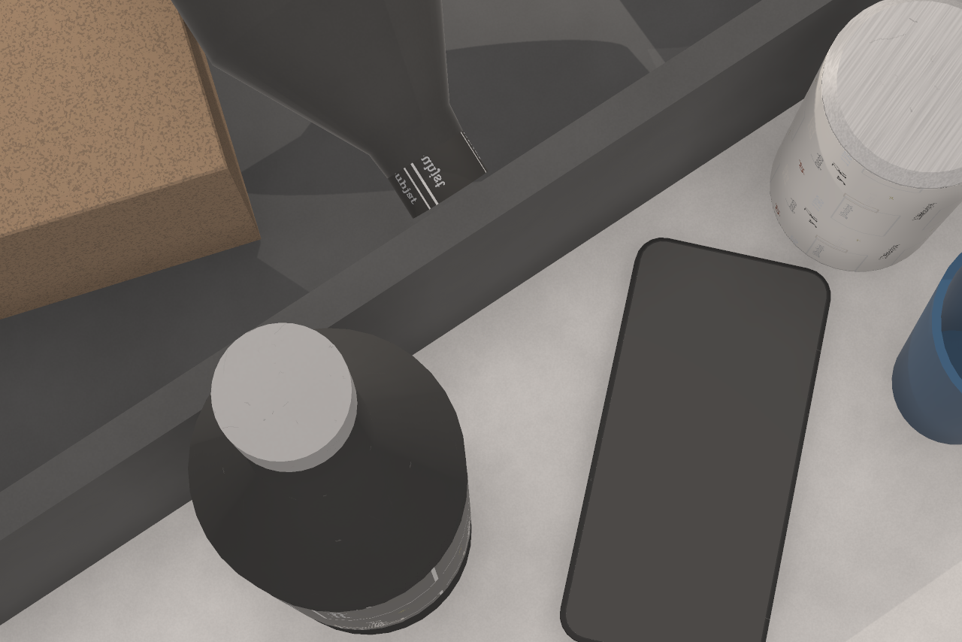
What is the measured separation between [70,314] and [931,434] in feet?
1.067

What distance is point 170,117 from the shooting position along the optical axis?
0.622 m

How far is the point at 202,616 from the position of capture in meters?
0.684

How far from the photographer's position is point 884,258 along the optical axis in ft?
2.254

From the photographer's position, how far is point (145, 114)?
2.040 ft

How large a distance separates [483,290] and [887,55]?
0.169 metres

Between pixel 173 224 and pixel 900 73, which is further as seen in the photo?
pixel 173 224

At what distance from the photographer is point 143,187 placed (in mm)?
617

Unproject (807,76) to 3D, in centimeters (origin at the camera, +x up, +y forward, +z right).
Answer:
(9.1, 69.1, 12.1)

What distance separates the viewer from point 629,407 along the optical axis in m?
0.691

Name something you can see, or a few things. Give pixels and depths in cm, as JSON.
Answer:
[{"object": "can", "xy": [876, 139], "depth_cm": 59.4}, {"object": "bottle", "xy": [333, 476], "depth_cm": 43.3}]

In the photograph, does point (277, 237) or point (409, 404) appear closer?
point (409, 404)

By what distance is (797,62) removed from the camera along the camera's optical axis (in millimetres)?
659

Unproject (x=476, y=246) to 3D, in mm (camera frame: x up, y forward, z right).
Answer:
(24, 610, -1)

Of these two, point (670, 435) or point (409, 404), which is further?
point (670, 435)

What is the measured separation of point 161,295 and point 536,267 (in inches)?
5.62

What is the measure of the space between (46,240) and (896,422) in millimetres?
317

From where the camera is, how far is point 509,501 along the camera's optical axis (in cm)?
69.2
